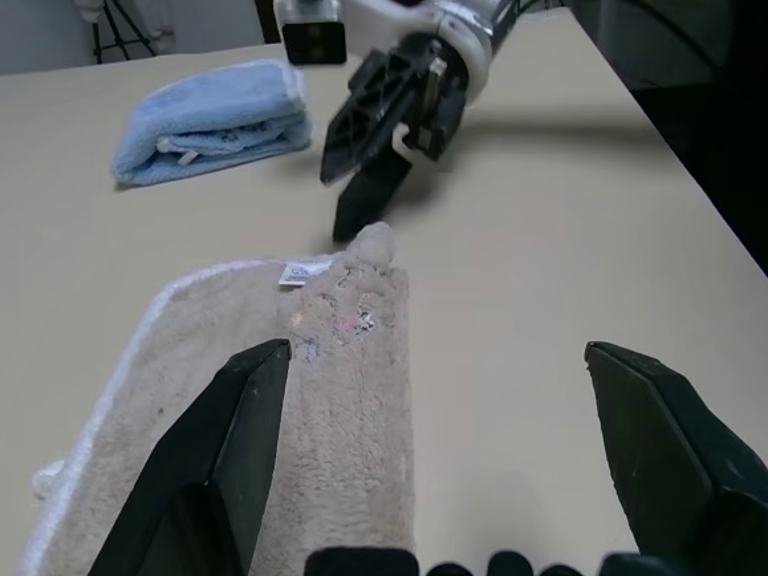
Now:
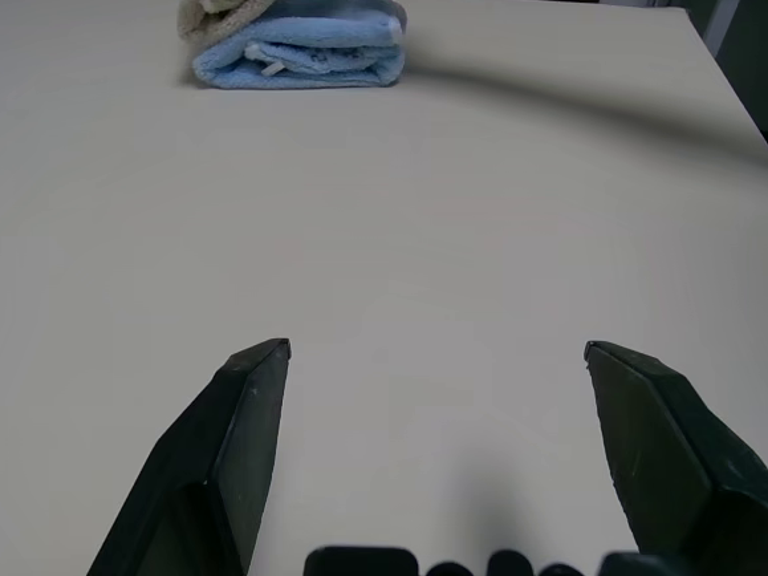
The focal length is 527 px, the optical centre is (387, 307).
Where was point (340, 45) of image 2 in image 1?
[247, 123]
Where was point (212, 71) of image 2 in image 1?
[130, 171]
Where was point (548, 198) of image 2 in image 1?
[465, 234]
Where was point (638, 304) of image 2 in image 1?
[561, 325]
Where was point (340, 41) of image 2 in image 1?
[246, 119]
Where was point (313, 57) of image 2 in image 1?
[224, 139]
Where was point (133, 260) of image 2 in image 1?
[80, 388]
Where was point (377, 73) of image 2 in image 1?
[289, 140]
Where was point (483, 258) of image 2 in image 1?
[412, 310]
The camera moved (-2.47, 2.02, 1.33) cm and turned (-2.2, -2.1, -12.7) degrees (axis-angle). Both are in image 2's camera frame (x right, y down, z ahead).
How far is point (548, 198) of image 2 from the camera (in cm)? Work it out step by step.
Same point in image 1: (465, 234)
Lens distortion: small
Corrected for the turn = (465, 234) rotated by (2.2, 2.1, 12.7) degrees = (502, 234)
Disparity in x = 502 - 548 = -46 px
Pixels from centre = 502 - 387 = 115 px
Depth = (focal length * move right - pixels from centre * move ahead) / disparity = (527 * (-2.47) - 115 * 1.33) / (-46) = (-1301.69 - 152.95) / (-46) = -1454.64 / (-46) = 31.6 cm
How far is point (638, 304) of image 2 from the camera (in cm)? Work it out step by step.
Same point in image 1: (561, 325)
Lens distortion: small
Corrected for the turn = (561, 325) rotated by (2.2, 2.1, 12.7) degrees = (576, 345)
Disparity in x = 576 - 638 = -62 px
Pixels from centre = 576 - 387 = 189 px
Depth = (focal length * move right - pixels from centre * move ahead) / disparity = (527 * (-2.47) - 189 * 1.33) / (-62) = (-1301.69 - 251.37) / (-62) = -1553.06 / (-62) = 25.0 cm
